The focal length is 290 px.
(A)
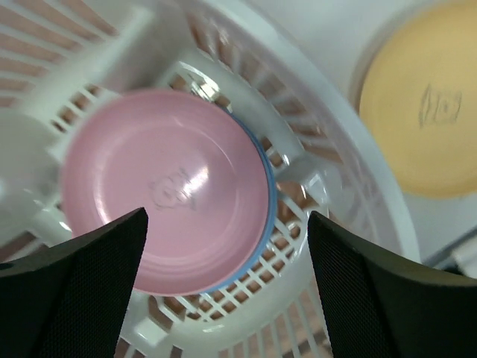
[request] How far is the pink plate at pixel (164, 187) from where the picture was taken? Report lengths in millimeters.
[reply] The depth is 293 mm.
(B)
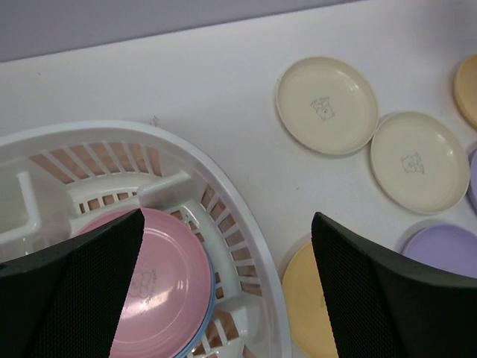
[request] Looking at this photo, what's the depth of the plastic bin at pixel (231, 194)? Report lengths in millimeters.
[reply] About 316 mm from the camera.
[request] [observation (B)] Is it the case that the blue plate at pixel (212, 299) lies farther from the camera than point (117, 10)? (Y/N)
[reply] N
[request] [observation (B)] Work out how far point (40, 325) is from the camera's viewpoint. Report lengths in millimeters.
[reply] Looks like 72 mm.
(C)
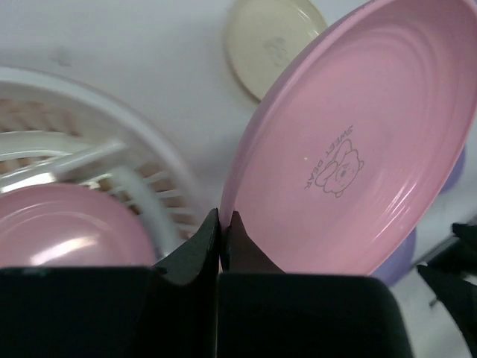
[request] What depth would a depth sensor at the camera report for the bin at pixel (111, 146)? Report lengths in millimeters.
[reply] 280 mm from the camera.
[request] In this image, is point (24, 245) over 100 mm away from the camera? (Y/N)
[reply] Y
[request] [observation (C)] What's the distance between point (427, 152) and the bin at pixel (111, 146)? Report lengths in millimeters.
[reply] They're about 275 mm apart.
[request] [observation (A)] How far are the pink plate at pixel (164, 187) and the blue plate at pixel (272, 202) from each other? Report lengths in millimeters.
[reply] I get 108 mm.
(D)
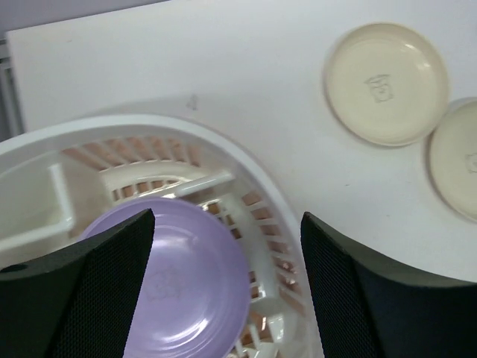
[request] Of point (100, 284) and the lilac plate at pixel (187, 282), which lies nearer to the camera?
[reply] Going with point (100, 284).
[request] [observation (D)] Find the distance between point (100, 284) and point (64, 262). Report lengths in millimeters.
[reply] I get 17 mm.
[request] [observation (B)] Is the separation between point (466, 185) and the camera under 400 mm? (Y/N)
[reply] N
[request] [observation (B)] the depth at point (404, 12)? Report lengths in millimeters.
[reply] Approximately 650 mm.
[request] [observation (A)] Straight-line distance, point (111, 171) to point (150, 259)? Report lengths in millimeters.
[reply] It comes to 99 mm.
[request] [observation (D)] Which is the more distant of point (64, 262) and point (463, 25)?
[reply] That's point (463, 25).
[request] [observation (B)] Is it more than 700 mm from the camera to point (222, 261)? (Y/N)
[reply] N
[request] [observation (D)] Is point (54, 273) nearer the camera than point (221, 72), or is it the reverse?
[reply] It looks like point (54, 273) is nearer.
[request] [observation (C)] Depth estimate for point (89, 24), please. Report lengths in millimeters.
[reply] The depth is 367 mm.
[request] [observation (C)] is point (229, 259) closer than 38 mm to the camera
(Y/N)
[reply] N
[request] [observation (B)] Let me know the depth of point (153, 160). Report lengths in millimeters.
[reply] Around 381 mm.
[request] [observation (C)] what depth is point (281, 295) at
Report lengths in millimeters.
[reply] The camera is 31 mm from point (281, 295).
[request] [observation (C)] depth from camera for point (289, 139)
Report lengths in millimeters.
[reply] Its depth is about 158 mm.
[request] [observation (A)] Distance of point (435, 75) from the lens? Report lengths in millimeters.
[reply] I'd estimate 315 mm.
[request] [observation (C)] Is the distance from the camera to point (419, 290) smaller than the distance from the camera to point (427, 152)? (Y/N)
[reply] N
